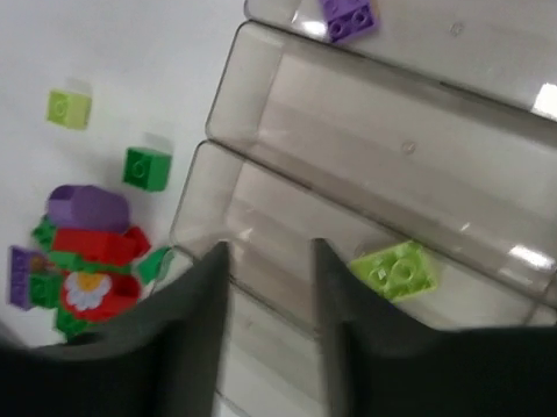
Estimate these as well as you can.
Q: If this photo were rotated 180 degrees, which side would the purple round lego located at [83, 207] be on, left or right?
A: right
Q: If you scatter-plot the objects' pixel coordinates on matplotlib's default y-up axes without inverting them, which of the green brick located at [44, 282] or the lime-green studded brick located at [68, 106] is plotted higher?
A: the green brick
